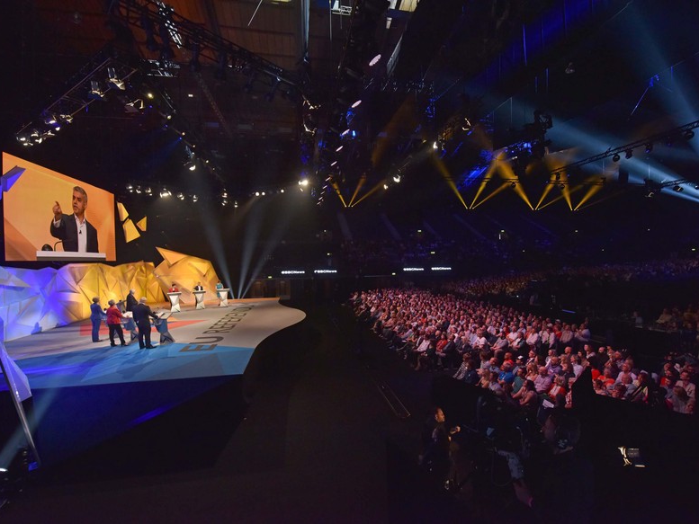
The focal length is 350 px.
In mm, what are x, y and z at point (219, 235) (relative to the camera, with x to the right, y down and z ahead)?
(-7388, -1537, 19884)

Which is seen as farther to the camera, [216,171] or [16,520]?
[216,171]

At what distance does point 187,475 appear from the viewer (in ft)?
14.3

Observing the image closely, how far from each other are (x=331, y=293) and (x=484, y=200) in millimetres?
12803

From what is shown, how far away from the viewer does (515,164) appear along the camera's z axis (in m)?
12.7

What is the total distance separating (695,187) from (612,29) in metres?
14.7

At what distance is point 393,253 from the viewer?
2270 cm

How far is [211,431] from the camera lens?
537 centimetres

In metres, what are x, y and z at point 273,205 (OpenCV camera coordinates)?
(-4.75, -3.52, 21.64)

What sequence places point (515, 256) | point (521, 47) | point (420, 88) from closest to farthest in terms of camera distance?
point (521, 47), point (420, 88), point (515, 256)

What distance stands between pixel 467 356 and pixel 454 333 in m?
2.21

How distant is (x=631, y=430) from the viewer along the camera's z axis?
3953 mm

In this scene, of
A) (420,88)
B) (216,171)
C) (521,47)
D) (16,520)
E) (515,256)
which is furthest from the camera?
(515,256)

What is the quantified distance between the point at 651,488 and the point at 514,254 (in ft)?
68.1

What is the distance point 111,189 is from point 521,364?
1420 cm

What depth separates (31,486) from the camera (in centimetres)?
422

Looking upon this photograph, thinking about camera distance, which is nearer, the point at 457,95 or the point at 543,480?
the point at 543,480

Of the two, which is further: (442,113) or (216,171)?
(216,171)

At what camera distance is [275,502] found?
3797mm

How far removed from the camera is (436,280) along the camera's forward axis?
21128 millimetres

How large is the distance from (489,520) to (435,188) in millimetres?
21343

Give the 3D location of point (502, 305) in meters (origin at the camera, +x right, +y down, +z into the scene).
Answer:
(5.26, 1.49, 11.92)

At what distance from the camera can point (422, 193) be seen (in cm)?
2371
